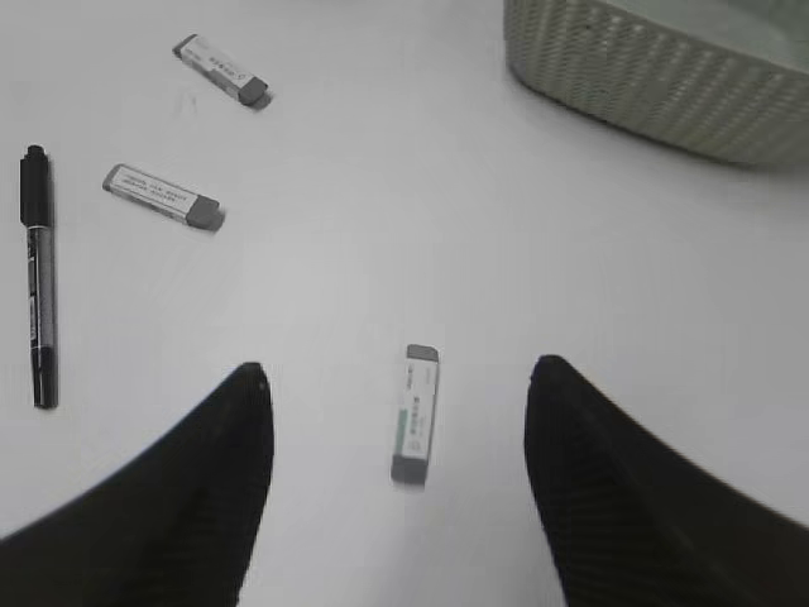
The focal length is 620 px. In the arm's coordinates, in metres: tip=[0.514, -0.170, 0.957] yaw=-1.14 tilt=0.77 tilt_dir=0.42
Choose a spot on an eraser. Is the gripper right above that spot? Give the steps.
Eraser: at (197, 211)
Spot straight below the gripper: (391, 461)
Gap right in the picture: about -0.097 m
Gap up in the picture: about 0.123 m
Picture right, in the arm's axes = (cos(yaw), sin(yaw)) = (cos(-1.14), sin(-1.14)) = (0.418, -0.909)
Picture up, in the arm's axes = (-sin(yaw), cos(yaw)) = (0.909, 0.418)
Move = gap right * picture right + gap up * picture up = -0.097 * (0.418, -0.909) + 0.123 * (0.909, 0.418) = (0.071, 0.140) m
Goal = tip + move = (0.514, -0.170) + (0.071, 0.140) = (0.585, -0.030) m
Distance to move = sqrt(0.071^2 + 0.140^2) = 0.157 m
Lined up (within 0.02 m)? 0.157 >= 0.02, so no
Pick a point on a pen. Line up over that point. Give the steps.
Pen: at (34, 167)
Spot straight below the gripper: (391, 461)
Gap right in the picture: about -0.177 m
Gap up in the picture: about 0.144 m
Picture right, in the arm's axes = (cos(yaw), sin(yaw)) = (cos(-1.14), sin(-1.14)) = (0.418, -0.909)
Picture up, in the arm's axes = (-sin(yaw), cos(yaw)) = (0.909, 0.418)
Move = gap right * picture right + gap up * picture up = -0.177 * (0.418, -0.909) + 0.144 * (0.909, 0.418) = (0.057, 0.221) m
Goal = tip + move = (0.514, -0.170) + (0.057, 0.221) = (0.571, 0.051) m
Distance to move = sqrt(0.057^2 + 0.221^2) = 0.228 m
Already lined up (within 0.02 m)? 0.228 >= 0.02, so no
